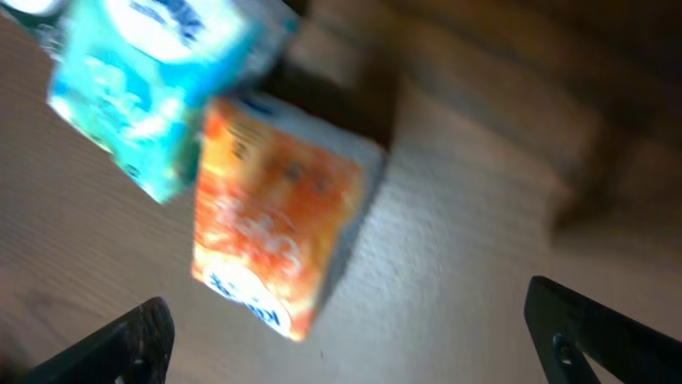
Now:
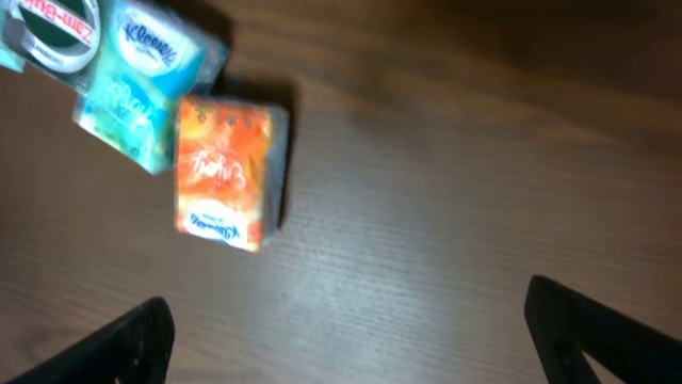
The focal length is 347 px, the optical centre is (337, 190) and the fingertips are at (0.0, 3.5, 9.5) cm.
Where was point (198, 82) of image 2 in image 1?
[241, 76]
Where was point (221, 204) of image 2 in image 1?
[257, 280]
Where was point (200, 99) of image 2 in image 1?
[242, 113]
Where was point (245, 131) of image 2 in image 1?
[313, 195]
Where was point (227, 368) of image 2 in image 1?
out of view
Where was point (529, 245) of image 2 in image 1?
out of view
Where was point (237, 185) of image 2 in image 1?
[286, 268]
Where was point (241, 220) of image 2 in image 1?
[284, 308]
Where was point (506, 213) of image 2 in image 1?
out of view
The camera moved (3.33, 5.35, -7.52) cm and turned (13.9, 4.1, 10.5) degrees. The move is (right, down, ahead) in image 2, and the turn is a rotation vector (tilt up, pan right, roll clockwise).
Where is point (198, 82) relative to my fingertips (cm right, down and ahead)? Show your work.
Match in image 1: (241, 76)
Lens distortion: small
Corrected for the turn = (241, 76) rotated by (-13.9, -4.1, -10.5) degrees = (207, 183)
Shift in y = 183 - 82 = 101 px
Pixels from centre = 183 - 190 = -7 px
Depth = (focal length * move down - pixels from centre * move ahead) / shift = (347 * 5.35 - (-7) * (-7.52)) / 101 = (1856.45 - 52.64) / 101 = 1803.81 / 101 = 17.9 cm
Right of the camera = (x - centre x) * depth / focal length = (198 - 337) * 17.9 / 347 = -7.2 cm
Down from the camera = (y - centre y) * depth / focal length = (82 - 190) * 17.9 / 347 = -5.6 cm
From the fingertips = (right, down, depth) - fingertips = (-7.2, -5.6, 17.9) - (0.0, 3.5, 9.5) = (-7.2, -9.1, 8.4) cm
Between the fingers? no
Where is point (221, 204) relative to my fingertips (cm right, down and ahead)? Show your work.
Match in image 1: (257, 280)
Lens distortion: small
Corrected for the turn = (257, 280) rotated by (-13.9, -4.1, -10.5) degrees = (249, 398)
Shift in y = 398 - 204 = 194 px
Pixels from centre = 398 - 190 = 208 px
Depth = (focal length * move down - pixels from centre * move ahead) / shift = (347 * 5.35 - 208 * (-7.52)) / 194 = (1856.45 - (-1564.16)) / 194 = 3420.61 / 194 = 17.6 cm
Right of the camera = (x - centre x) * depth / focal length = (221 - 337) * 17.6 / 347 = -5.9 cm
Down from the camera = (y - centre y) * depth / focal length = (204 - 190) * 17.6 / 347 = 0.7 cm
From the fingertips = (right, down, depth) - fingertips = (-5.9, 0.7, 17.6) - (0.0, 3.5, 9.5) = (-5.9, -2.8, 8.1) cm
Between the fingers? no
